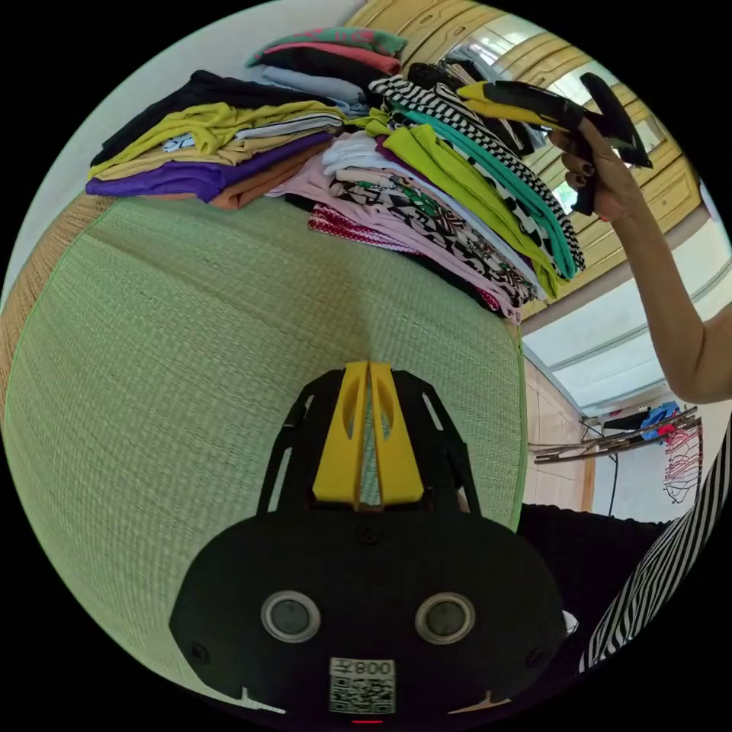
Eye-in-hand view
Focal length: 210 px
So how far away from us is the spot at (x=345, y=517) in this picture in inches?
2.0 inches
